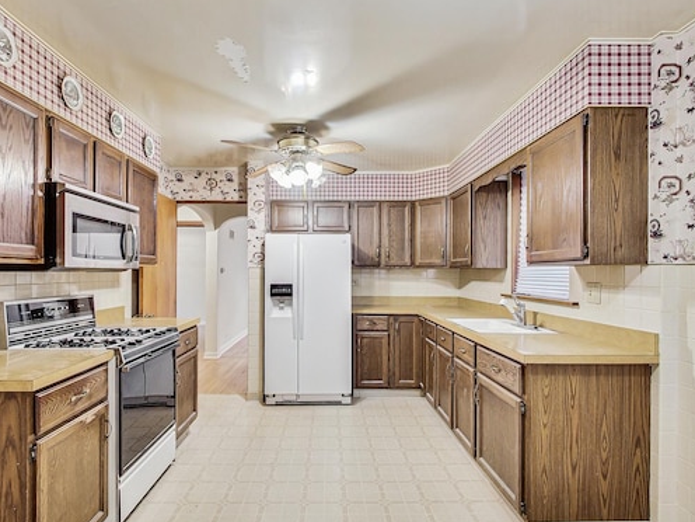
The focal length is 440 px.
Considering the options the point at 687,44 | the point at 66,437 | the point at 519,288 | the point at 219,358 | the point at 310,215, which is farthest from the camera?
the point at 219,358

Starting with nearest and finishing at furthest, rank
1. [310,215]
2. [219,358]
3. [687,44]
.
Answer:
1. [687,44]
2. [310,215]
3. [219,358]

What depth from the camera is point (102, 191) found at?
257cm

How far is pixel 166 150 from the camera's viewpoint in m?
3.88

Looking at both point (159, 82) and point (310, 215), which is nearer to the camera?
point (159, 82)

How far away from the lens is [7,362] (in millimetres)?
1777

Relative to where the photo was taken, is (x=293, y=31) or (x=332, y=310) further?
(x=332, y=310)

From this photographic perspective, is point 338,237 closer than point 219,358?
Yes

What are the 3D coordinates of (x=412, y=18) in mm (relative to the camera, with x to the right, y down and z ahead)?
(273, -1034, 1932)

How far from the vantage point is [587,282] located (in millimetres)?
2696

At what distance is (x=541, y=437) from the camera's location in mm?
2203

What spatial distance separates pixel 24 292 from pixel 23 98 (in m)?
1.05

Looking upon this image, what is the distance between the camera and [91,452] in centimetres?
192

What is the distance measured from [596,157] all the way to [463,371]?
1.61m

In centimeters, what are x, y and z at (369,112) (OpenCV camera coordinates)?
(14, -99, 300)

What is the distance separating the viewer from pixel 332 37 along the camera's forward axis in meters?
2.05

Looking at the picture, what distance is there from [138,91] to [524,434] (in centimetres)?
286

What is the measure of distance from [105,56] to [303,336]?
9.01 ft

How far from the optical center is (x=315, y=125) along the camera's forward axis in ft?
10.6

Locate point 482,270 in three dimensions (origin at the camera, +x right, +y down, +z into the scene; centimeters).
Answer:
(131, 9, 445)

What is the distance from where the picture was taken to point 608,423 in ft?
7.29

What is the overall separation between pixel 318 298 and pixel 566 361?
92.9 inches

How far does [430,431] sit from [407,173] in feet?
8.47
